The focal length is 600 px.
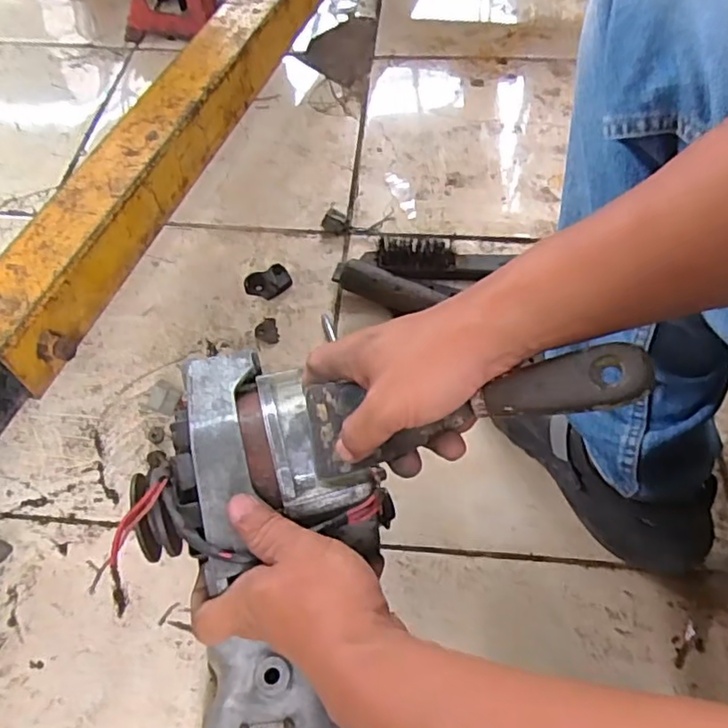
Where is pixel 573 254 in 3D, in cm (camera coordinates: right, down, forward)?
(9.7, -5.1, 27.8)

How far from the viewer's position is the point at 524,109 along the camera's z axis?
0.920m

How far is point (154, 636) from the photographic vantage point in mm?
521

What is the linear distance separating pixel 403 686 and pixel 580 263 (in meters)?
0.197

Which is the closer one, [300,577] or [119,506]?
[300,577]

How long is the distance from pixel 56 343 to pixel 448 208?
51.5 centimetres

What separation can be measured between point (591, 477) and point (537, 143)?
0.546 m

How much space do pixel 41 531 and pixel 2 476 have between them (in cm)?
7.8

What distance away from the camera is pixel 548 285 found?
11.18 inches

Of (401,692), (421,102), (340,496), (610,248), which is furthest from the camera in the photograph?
(421,102)

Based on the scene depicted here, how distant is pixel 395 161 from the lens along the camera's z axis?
87.0cm

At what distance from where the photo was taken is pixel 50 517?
577 mm

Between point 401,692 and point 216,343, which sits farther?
point 216,343

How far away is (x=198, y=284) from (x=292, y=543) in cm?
49.2

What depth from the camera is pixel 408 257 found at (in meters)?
0.727

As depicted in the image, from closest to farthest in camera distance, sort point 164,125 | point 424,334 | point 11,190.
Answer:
point 424,334 < point 164,125 < point 11,190

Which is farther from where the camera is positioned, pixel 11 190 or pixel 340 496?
pixel 11 190

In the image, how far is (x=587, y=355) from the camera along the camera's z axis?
291mm

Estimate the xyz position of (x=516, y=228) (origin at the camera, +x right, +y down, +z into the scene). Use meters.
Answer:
(0.201, -0.179, 0.789)

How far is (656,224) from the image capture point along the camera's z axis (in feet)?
0.855

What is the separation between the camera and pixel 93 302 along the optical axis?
0.564m

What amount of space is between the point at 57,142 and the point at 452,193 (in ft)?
1.868

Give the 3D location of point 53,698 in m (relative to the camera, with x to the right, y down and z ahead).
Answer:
(-0.256, 0.276, 0.494)
